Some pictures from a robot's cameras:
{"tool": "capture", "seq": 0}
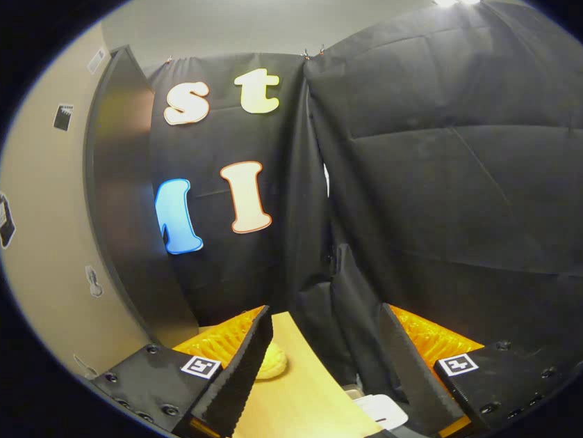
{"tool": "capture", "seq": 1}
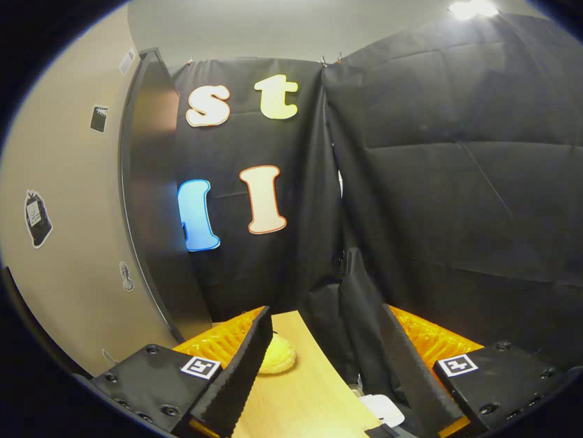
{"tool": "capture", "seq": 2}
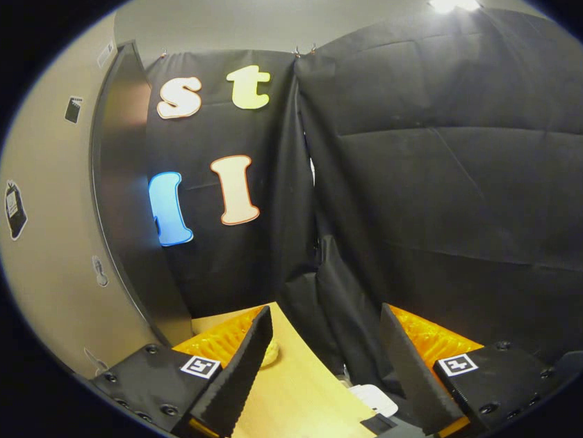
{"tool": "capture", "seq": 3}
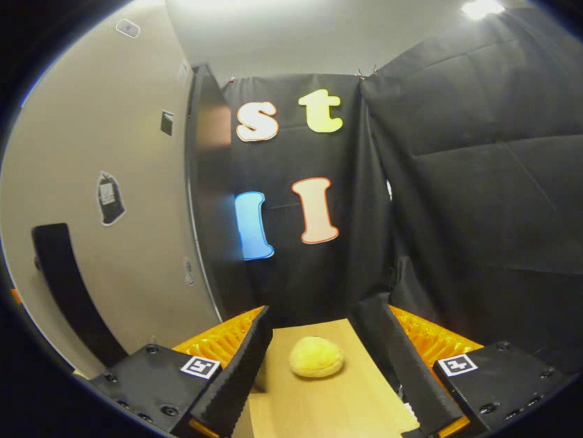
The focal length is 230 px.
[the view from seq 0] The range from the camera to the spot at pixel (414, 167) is 50.5cm.
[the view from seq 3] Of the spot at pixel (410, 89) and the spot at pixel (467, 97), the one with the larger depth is the spot at pixel (410, 89).
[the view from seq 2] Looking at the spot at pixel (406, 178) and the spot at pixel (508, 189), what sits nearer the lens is the spot at pixel (508, 189).
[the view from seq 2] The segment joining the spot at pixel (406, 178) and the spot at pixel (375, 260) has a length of 33.3cm.
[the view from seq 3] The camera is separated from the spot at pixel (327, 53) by 99.6cm.
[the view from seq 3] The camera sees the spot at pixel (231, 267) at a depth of 52.0cm.
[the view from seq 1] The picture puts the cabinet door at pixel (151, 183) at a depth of 38.3cm.
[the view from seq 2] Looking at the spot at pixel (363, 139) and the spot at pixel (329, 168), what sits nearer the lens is the spot at pixel (363, 139).
